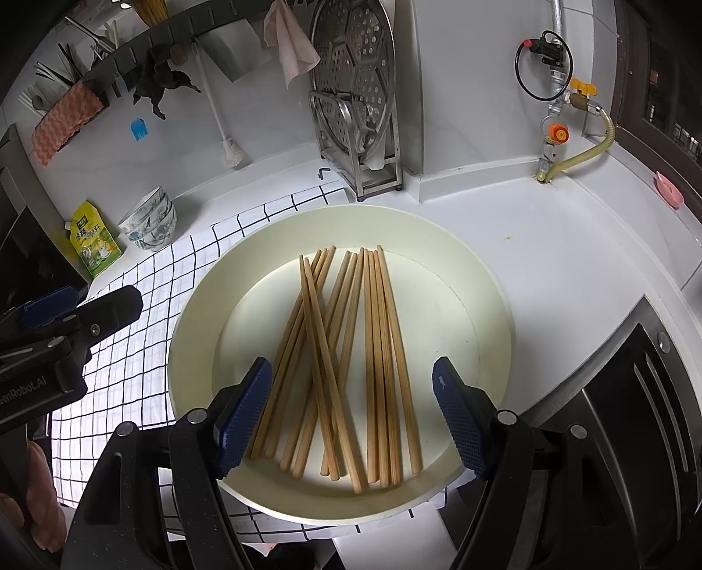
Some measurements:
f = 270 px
How far does the camera sit from the dozen chopsticks located at <347, 364>? A rough figure will do. Answer: Approximately 234 millimetres
Taking the cream dish located at <483, 281> as the closer one, how much farther is point <309, 91>? A rough figure will do. Answer: Approximately 173 millimetres
Say the depth of point <392, 444>. A rough figure will do. Answer: Approximately 185 millimetres
Give the 3D distance separating the cream dish located at <483, 281> and point <410, 241>. A rough figure will do. Answer: Approximately 94 millimetres
Need depth of point <207, 265> from the camera. A rough figure will do. Answer: Approximately 379 millimetres
Give me the depth of point <515, 211>. A rough figure will do. Answer: Approximately 363 millimetres
Depth-wise, how much farther is point <559, 203> than point <496, 114>? A rough figure will do. Answer: Approximately 55 millimetres
